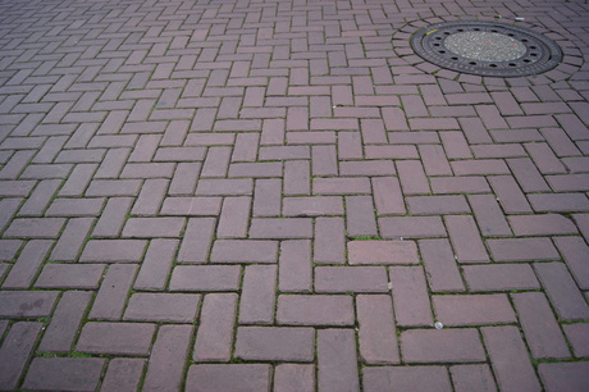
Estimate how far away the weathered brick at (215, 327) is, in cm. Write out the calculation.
Endpoints: (220, 293), (211, 361)
True size: about 17.9 cm
Size in pixels = sqrt((220 - 211)^2 + (361 - 293)^2) = 69 px
Focal length: about 440 px
Depth = focal length * true size / size in pixels = 440 * 17.9 / 69 = 114.1 cm
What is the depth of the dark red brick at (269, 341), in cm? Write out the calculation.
Endpoints: (235, 343), (313, 345)
True size: about 19.8 cm
Size in pixels = sqrt((313 - 235)^2 + (345 - 343)^2) = 78 px
Depth = focal length * true size / size in pixels = 440 * 19.8 / 78 = 111.7 cm
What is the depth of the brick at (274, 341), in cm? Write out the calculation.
Endpoints: (235, 343), (313, 345)
True size: about 19.8 cm
Size in pixels = sqrt((313 - 235)^2 + (345 - 343)^2) = 78 px
Depth = focal length * true size / size in pixels = 440 * 19.8 / 78 = 111.7 cm
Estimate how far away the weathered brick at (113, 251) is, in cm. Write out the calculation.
Endpoints: (82, 251), (144, 251)
True size: about 19.2 cm
Size in pixels = 144 - 82 = 62 px
Depth = focal length * true size / size in pixels = 440 * 19.2 / 62 = 136.3 cm
